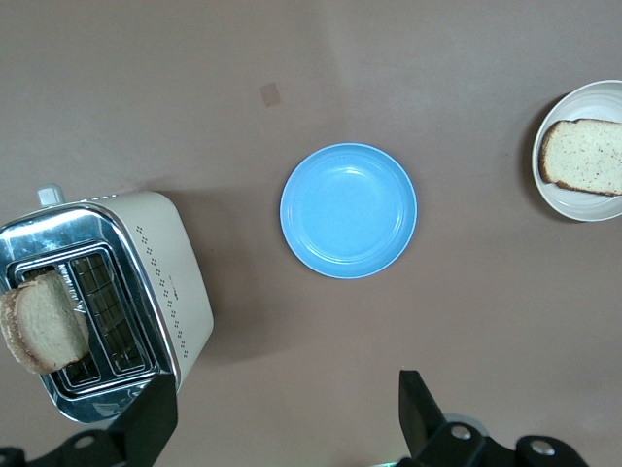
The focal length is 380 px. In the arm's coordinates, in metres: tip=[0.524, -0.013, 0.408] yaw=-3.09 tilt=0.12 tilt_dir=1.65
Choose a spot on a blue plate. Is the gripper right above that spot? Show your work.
Blue plate: pixel (348, 201)
Where the gripper would land: (305, 223)
Gap right in the picture ≈ 0.065 m
Gap up in the picture ≈ 0.030 m
Picture right, in the arm's axes = (cos(yaw), sin(yaw)) = (cos(-3.09), sin(-3.09)) = (-0.999, -0.052)
Picture up, in the arm's axes = (-sin(yaw), cos(yaw)) = (0.052, -0.999)
Move = gap right × picture right + gap up × picture up = 0.065 × (-0.999, -0.052) + 0.030 × (0.052, -0.999) = (-0.063, -0.033) m
New position = tip + move = (0.524, -0.013) + (-0.063, -0.033) = (0.461, -0.046) m
Length of the move = √((-0.063)² + (-0.033)²) = 0.071 m
Lined up (within 0.02 m)? 0.071 ≥ 0.02, so no
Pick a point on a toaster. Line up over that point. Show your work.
Toaster: pixel (120, 248)
Where the gripper would land: (305, 223)
Gap right in the picture ≈ -0.190 m
Gap up in the picture ≈ 0.007 m (measured in the arm's xy plane; from this camera angle, the point appears below the landing spot)
Picture right, in the arm's axes = (cos(yaw), sin(yaw)) = (cos(-3.09), sin(-3.09)) = (-0.999, -0.052)
Picture up, in the arm's axes = (-sin(yaw), cos(yaw)) = (0.052, -0.999)
Move = gap right × picture right + gap up × picture up = -0.190 × (-0.999, -0.052) + 0.007 × (0.052, -0.999) = (0.190, 0.003) m
New position = tip + move = (0.524, -0.013) + (0.190, 0.003) = (0.714, -0.010) m
Length of the move = √(0.190² + 0.003²) = 0.190 m
Lined up to begin with (within 0.02 m)? 0.190 ≥ 0.02, so no
